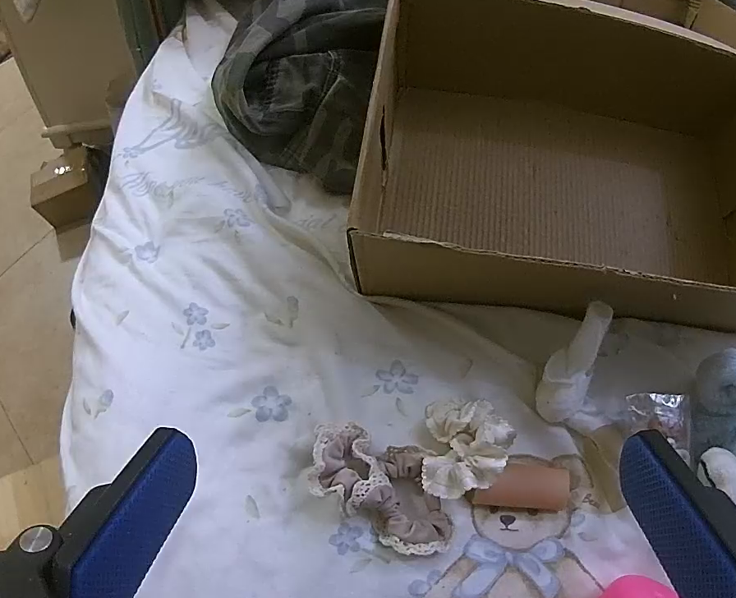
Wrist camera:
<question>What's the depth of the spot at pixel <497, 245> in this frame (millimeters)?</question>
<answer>Approximately 325 millimeters.</answer>
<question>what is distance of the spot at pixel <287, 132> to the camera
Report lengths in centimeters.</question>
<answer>Approximately 35.6 centimeters.</answer>
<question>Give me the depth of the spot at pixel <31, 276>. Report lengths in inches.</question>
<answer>Approximately 35.5 inches.</answer>
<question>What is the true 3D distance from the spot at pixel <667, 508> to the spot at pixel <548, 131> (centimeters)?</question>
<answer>Approximately 33.6 centimeters.</answer>
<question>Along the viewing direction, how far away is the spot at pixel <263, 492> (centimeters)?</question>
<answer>Approximately 24.7 centimeters.</answer>
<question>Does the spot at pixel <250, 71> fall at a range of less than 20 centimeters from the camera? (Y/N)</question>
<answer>N.</answer>
